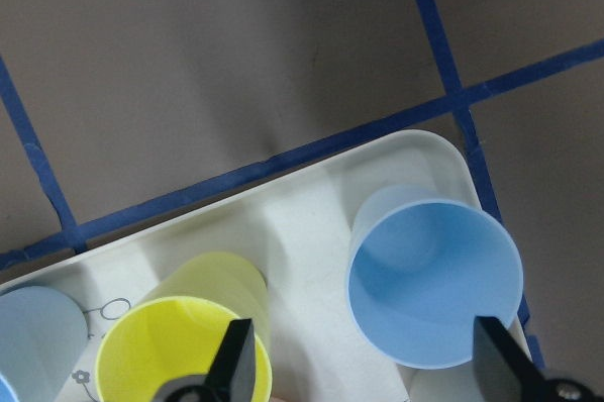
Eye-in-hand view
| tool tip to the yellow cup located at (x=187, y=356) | 12.8 centimetres |
